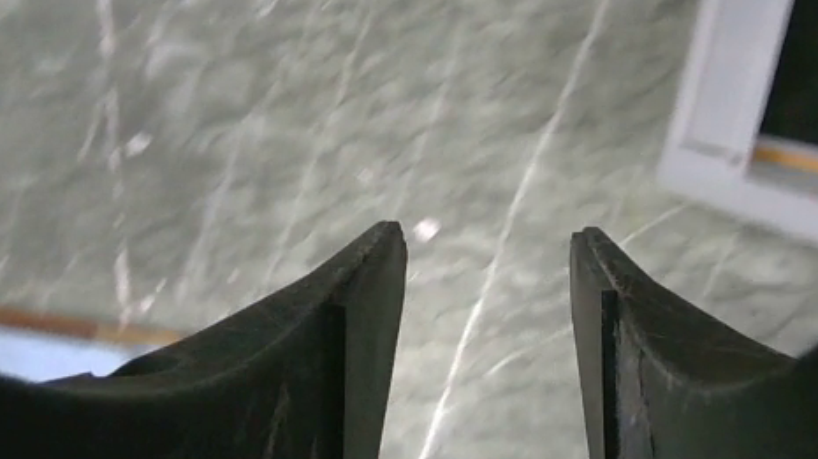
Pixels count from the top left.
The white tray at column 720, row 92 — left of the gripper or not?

no

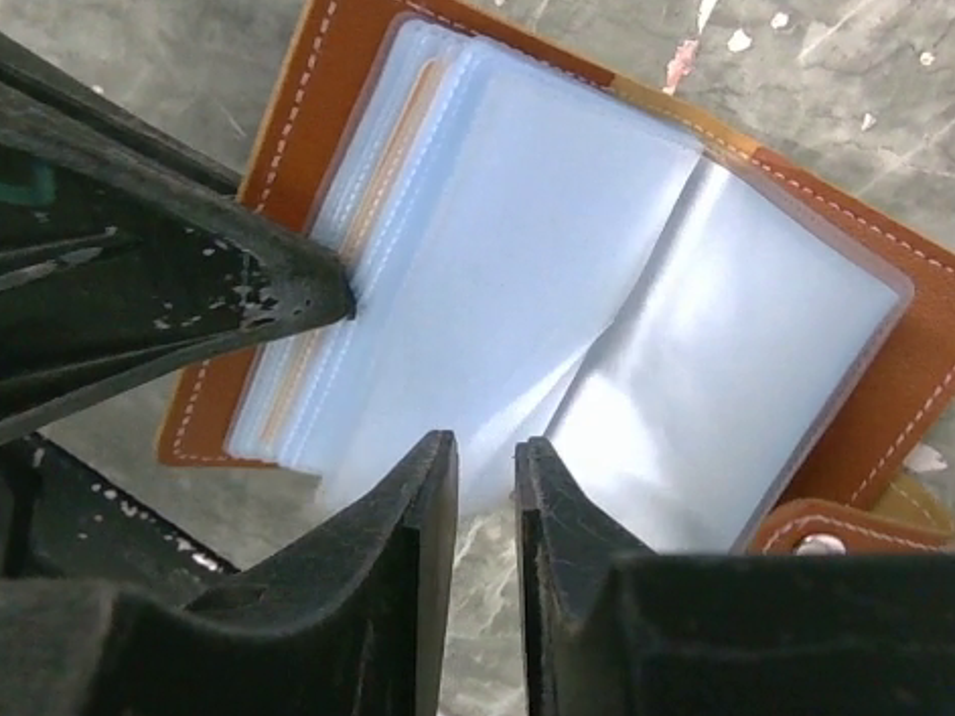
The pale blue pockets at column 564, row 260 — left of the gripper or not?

no

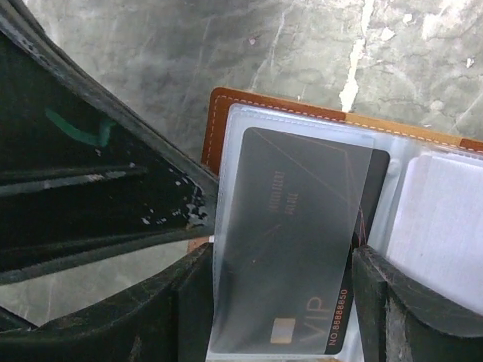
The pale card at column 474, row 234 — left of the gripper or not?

no

